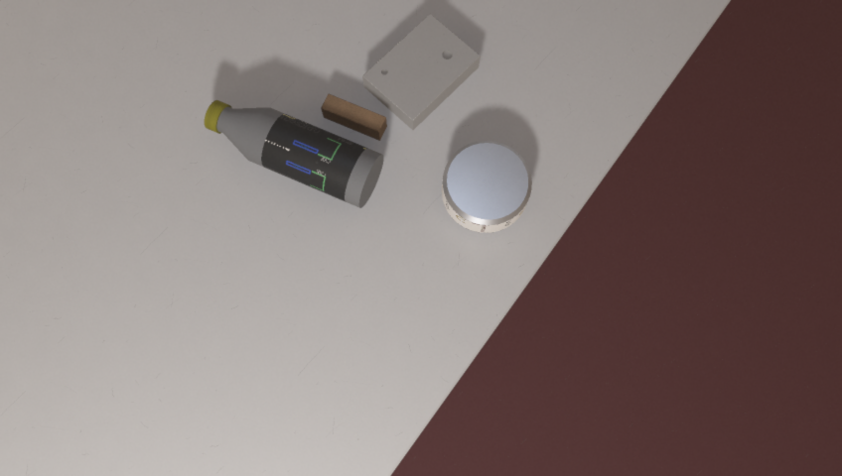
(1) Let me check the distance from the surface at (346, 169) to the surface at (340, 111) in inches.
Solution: 3.1 inches.
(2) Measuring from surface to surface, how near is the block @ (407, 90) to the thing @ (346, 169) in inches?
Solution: 1.9 inches.
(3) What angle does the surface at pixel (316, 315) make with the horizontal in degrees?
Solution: 0°.
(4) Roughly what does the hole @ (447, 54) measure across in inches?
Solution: 0.4 inches.
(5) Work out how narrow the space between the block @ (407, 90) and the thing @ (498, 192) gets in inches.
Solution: 2.2 inches.
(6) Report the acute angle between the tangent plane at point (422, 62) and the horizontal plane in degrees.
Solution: 0°.
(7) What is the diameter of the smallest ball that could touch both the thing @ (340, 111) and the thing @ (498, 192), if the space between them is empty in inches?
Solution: 2.9 inches.
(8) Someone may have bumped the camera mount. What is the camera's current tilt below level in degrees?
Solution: 75°.
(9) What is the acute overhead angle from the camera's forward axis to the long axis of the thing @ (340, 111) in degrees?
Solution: 67°.
